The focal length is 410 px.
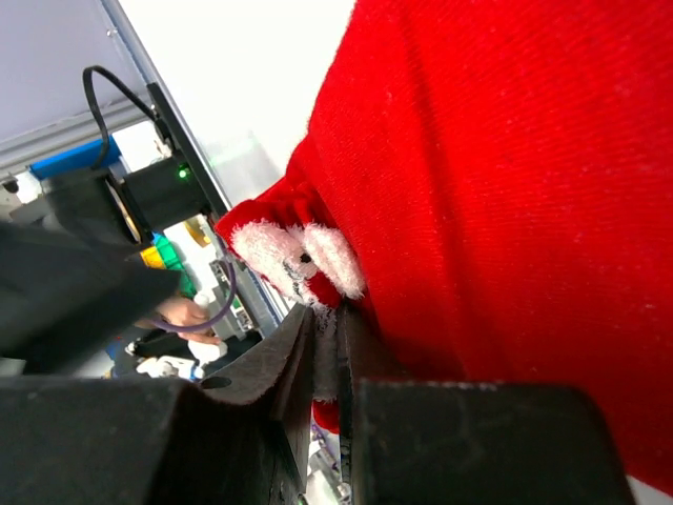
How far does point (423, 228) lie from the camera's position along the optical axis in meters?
0.087

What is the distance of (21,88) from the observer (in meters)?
0.583

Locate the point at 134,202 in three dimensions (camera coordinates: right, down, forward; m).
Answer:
(-0.198, -0.045, 0.386)

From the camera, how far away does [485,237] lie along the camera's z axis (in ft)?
0.251

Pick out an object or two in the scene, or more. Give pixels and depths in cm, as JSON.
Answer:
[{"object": "white patches", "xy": [294, 258], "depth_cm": 13.2}, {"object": "sock", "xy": [505, 158], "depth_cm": 6.5}]

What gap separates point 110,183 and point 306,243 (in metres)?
0.323

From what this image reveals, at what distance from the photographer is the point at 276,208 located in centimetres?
13.8

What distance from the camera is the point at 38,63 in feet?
1.846

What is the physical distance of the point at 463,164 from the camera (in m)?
0.073

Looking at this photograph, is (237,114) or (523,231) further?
(237,114)

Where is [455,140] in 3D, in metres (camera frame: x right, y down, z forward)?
(0.019, -0.019, 0.072)

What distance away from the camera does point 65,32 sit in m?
0.541

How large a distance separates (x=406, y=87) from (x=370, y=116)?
13 mm

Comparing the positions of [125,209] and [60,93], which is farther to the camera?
[60,93]

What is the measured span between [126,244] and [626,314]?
396 millimetres

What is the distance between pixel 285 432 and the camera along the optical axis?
6.1 centimetres

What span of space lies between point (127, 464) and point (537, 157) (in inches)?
2.43

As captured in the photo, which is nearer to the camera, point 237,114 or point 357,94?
point 357,94
